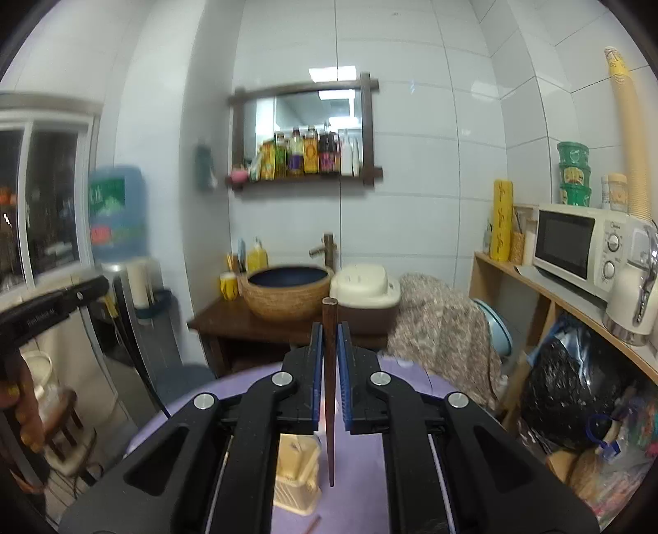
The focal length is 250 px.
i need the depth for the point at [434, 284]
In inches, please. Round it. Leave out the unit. 40
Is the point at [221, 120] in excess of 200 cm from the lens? No
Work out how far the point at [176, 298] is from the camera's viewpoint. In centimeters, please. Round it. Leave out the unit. 96
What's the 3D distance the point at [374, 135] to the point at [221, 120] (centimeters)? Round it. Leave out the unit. 78
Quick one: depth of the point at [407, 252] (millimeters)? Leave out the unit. 1201
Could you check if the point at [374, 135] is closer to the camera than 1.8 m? Yes
